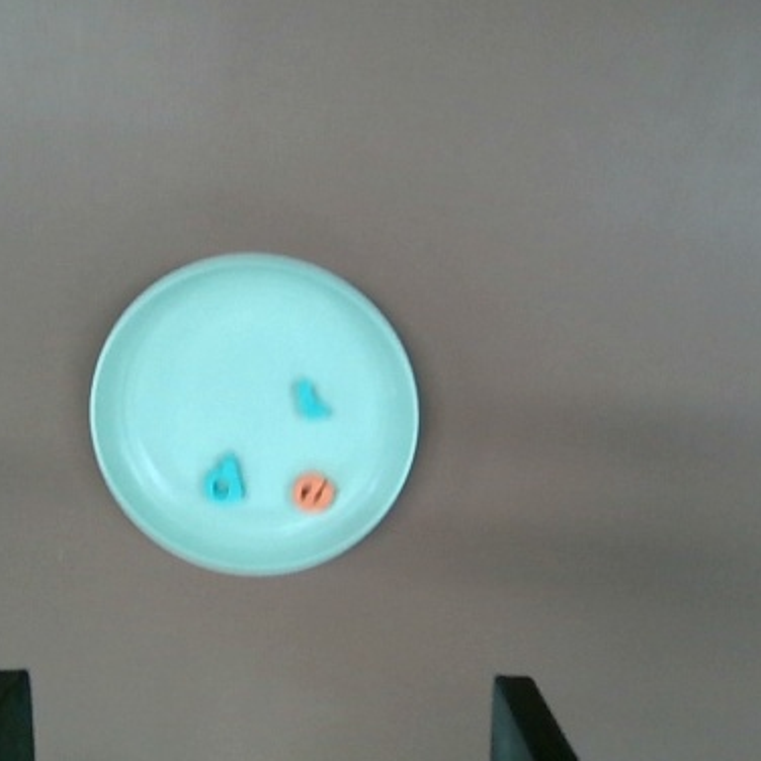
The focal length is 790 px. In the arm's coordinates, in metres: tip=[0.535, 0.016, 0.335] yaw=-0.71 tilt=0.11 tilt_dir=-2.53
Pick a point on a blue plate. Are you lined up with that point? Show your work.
Blue plate: pixel (256, 399)
Spot straight below the gripper: (312, 386)
Offset right in the image ≈ -0.035 m
Offset up in the image ≈ -0.008 m
Image right, in the arm's axes = (cos(yaw), sin(yaw)) = (cos(-0.71), sin(-0.71)) = (0.758, -0.652)
Image up, in the arm's axes = (-sin(yaw), cos(yaw)) = (0.652, 0.758)
Move = offset right × image right + offset up × image up = -0.035 × (0.758, -0.652) + (-0.008) × (0.652, 0.758) = (-0.032, 0.017) m
New position = tip + move = (0.535, 0.016) + (-0.032, 0.017) = (0.503, 0.033) m
Distance to move = √((-0.032)² + 0.017²) = 0.036 m
Lined up (within 0.02 m)? 0.036 ≥ 0.02, so no
